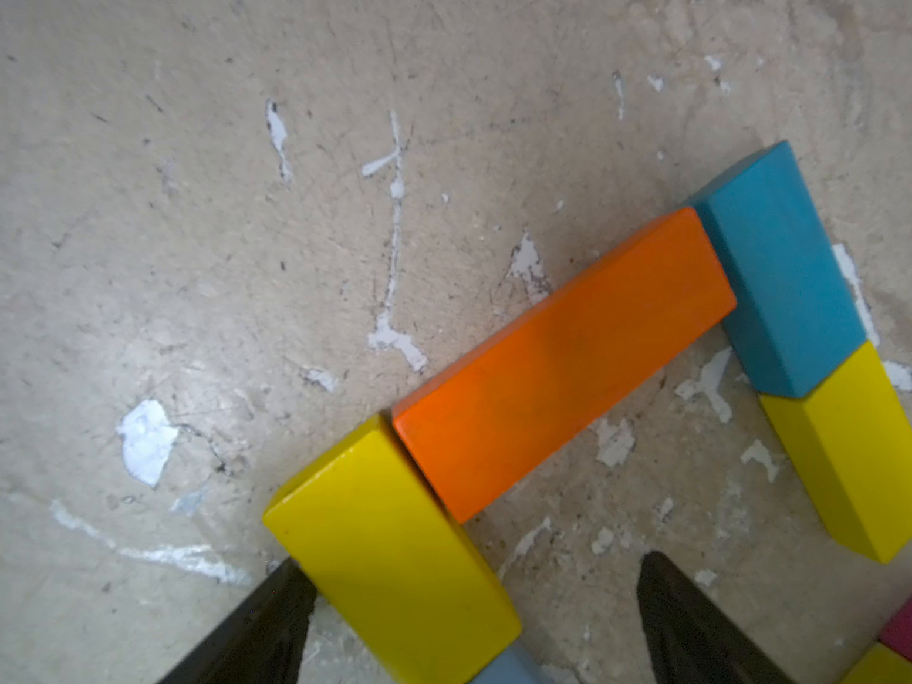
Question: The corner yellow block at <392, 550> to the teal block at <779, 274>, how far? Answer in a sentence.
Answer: The distance from the corner yellow block at <392, 550> to the teal block at <779, 274> is 11.8 cm.

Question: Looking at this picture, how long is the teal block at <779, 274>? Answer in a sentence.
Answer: The estimated length of the teal block at <779, 274> is 6.1 cm.

